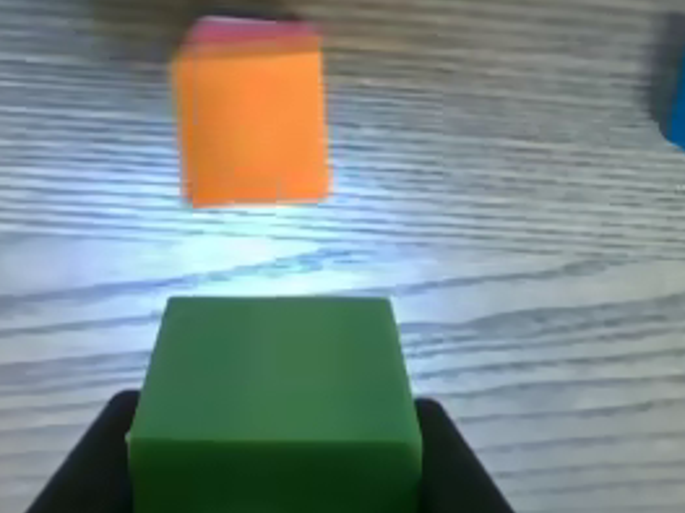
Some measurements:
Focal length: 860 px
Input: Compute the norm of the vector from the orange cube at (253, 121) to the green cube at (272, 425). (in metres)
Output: They're about 0.095 meters apart.
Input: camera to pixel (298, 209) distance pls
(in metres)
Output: The depth is 0.232 meters.
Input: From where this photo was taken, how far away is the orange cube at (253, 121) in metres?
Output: I'd estimate 0.164 meters.
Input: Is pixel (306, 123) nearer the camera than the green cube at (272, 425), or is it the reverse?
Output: The green cube at (272, 425) is in front.
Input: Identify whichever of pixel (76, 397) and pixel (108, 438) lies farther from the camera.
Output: That's pixel (76, 397).
